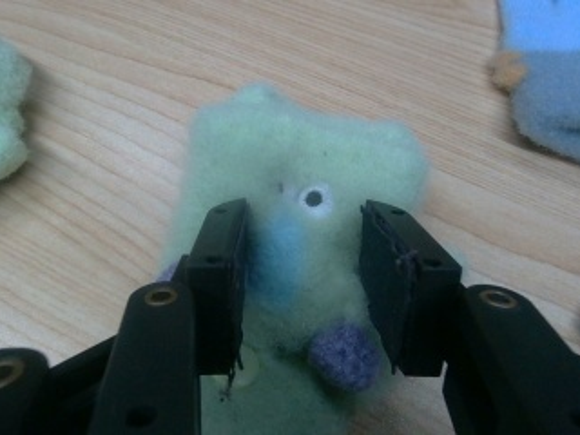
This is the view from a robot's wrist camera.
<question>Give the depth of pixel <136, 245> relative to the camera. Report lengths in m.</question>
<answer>I'd say 0.119 m.</answer>
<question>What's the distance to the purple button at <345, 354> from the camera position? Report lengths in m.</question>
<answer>0.082 m, roughly.</answer>
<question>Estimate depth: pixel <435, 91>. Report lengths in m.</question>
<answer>About 0.155 m from the camera.</answer>
